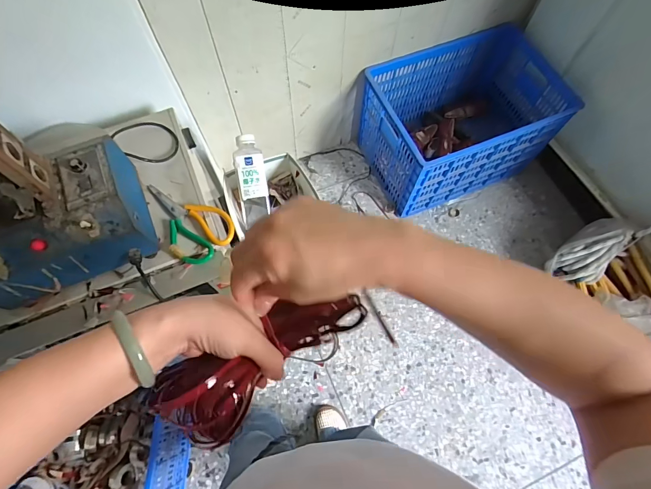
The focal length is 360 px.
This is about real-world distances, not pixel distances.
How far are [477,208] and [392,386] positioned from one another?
2.711 feet

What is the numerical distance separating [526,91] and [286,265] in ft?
5.179

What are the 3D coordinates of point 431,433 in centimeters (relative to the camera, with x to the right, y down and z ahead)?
(37.5, 66.8, 126.8)

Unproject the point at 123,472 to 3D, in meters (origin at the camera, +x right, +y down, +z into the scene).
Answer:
(-0.593, 0.669, 1.053)

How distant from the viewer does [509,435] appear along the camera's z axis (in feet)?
4.205

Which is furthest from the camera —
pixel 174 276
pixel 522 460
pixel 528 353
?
pixel 522 460

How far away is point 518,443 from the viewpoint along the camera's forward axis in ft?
4.163

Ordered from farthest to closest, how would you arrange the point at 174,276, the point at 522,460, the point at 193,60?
the point at 522,460, the point at 193,60, the point at 174,276

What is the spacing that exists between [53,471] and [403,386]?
44.32 inches

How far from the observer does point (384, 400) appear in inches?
51.18

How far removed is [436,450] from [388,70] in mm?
1406

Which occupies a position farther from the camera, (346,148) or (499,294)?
(346,148)

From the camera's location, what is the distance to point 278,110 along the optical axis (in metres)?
1.322

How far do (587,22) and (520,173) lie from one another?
598 mm

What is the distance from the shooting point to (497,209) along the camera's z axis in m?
1.560

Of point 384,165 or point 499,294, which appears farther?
point 384,165

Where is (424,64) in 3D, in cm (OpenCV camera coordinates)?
(40.1, -72.6, 144.8)

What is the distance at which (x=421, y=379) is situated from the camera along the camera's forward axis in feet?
4.367

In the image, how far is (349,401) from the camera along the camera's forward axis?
129.1 centimetres

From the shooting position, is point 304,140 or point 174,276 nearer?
point 174,276

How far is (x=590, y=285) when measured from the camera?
4.125 feet

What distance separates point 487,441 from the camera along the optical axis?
1.271 meters

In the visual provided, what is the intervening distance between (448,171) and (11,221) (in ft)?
3.982
